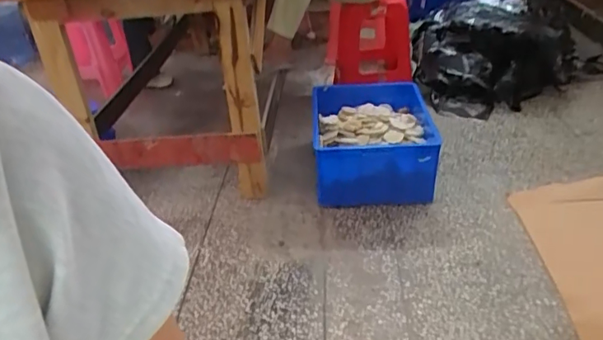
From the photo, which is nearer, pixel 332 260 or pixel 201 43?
pixel 332 260

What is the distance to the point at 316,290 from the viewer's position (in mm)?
1374

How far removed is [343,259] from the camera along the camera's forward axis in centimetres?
145.1

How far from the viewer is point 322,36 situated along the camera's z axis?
281.5 cm

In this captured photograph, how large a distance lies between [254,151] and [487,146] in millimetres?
964

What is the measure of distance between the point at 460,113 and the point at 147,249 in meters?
2.097

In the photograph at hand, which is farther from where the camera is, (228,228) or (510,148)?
(510,148)

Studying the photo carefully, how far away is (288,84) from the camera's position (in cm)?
264.8

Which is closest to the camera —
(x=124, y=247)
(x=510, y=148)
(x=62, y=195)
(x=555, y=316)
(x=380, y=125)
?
(x=62, y=195)

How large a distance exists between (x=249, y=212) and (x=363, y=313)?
53.8 centimetres

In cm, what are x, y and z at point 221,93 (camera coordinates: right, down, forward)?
(-38.1, -36.1, 244.4)

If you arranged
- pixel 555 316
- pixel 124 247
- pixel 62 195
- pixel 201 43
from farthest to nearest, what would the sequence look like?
pixel 201 43, pixel 555 316, pixel 124 247, pixel 62 195

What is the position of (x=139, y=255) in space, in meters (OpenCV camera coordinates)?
(-0.073, 0.038, 0.233)

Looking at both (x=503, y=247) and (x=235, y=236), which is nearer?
(x=503, y=247)

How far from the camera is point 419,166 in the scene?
5.253 feet

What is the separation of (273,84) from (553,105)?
116.7 cm

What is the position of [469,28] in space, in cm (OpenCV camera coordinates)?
(75.2, -63.3, 231.2)

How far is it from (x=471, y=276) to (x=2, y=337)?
1339 mm

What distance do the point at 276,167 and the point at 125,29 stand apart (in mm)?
1245

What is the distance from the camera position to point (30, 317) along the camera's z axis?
0.588 feet

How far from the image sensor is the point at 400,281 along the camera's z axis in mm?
1395

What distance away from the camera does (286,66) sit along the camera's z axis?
2212 millimetres

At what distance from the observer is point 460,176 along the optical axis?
5.934ft
